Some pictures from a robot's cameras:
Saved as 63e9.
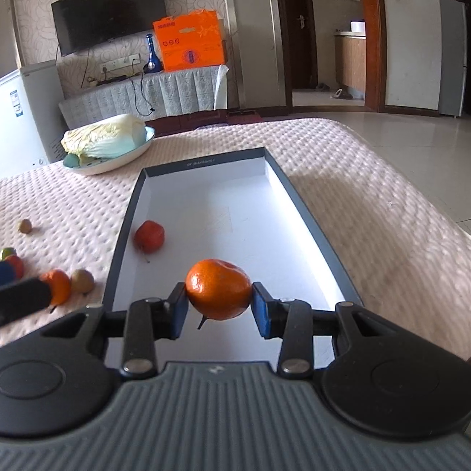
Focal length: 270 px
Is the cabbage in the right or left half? left
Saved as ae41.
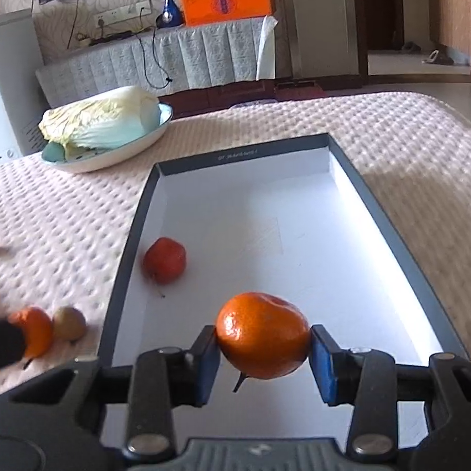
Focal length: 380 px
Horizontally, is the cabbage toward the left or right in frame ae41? left
